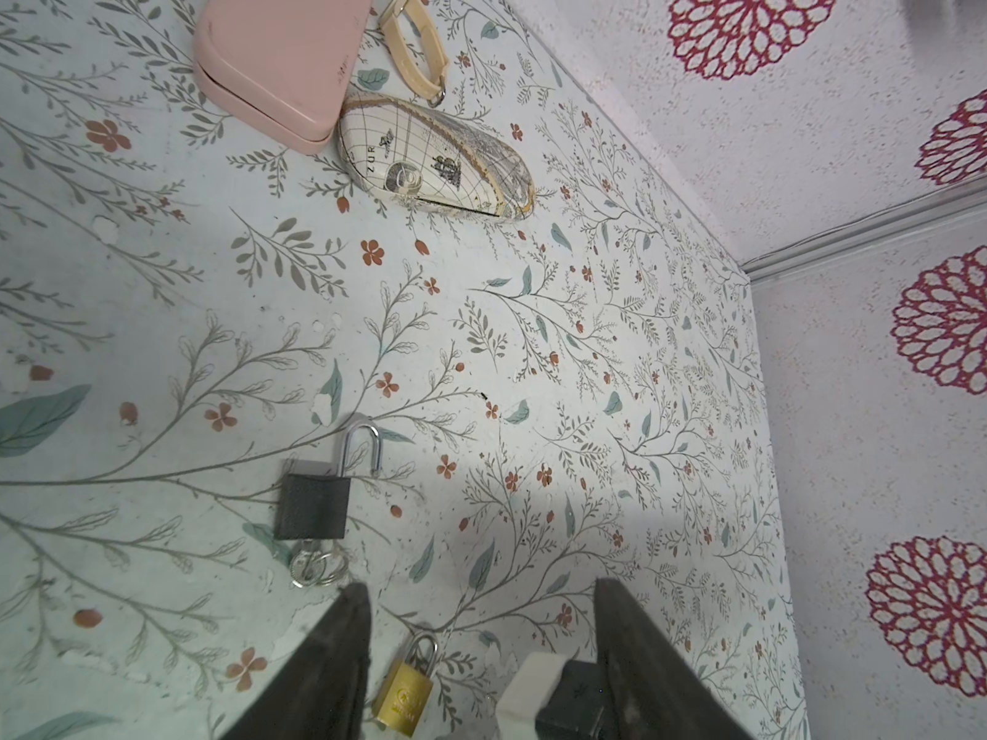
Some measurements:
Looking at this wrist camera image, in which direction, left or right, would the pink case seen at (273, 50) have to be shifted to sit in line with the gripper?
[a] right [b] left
[a] right
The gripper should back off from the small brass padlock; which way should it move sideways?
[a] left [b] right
[b] right
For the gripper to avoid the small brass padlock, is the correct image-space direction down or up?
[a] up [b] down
[a] up
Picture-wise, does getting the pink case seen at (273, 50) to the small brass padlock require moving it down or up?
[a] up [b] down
[b] down
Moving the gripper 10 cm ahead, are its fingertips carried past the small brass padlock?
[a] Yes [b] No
[a] Yes
